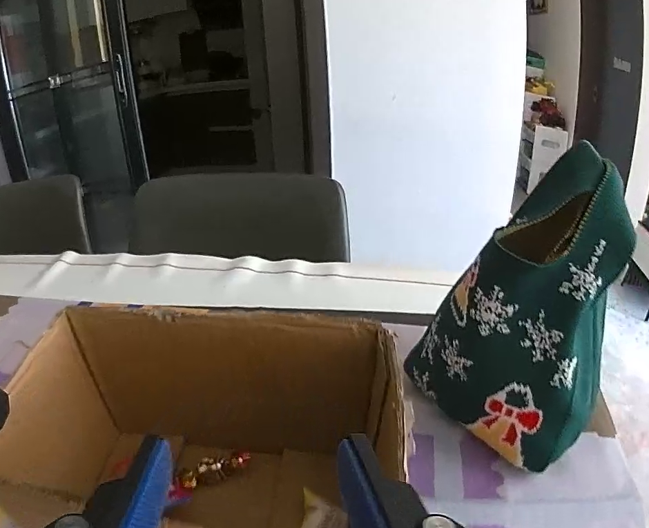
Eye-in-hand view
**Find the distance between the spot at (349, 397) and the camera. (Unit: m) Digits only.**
0.29

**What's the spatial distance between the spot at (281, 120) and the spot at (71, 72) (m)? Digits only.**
0.86

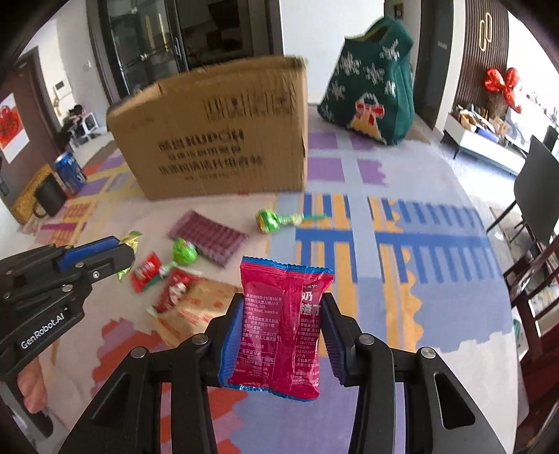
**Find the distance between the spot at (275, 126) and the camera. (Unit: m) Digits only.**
0.18

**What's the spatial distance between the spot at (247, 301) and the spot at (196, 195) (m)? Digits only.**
0.21

